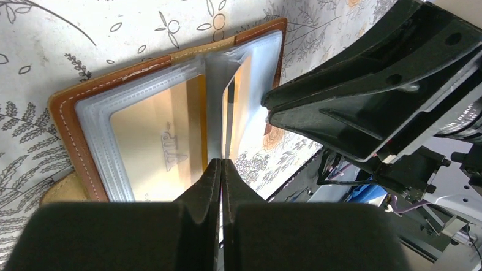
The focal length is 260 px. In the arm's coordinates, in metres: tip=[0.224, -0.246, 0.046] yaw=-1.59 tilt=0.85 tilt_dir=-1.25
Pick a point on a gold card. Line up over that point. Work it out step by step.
Gold card: at (159, 125)
Going straight down, the gripper lands at: (192, 141)
Gap right in the image ≈ -0.021 m
Gap up in the image ≈ 0.023 m
Image right, in the arm's axes = (cos(yaw), sin(yaw)) = (cos(-1.59), sin(-1.59)) = (-0.019, -1.000)
Image up, in the arm's axes = (-sin(yaw), cos(yaw)) = (1.000, -0.019)
Move = gap right × image right + gap up × image up = -0.021 × (-0.019, -1.000) + 0.023 × (1.000, -0.019) = (0.023, 0.021) m
Target = tip + move = (0.224, -0.246) + (0.023, 0.021) = (0.247, -0.225) m
Distance to move = √(0.023² + 0.021²) = 0.031 m
Lined up to begin with (within 0.02 m)? 0.031 ≥ 0.02, so no
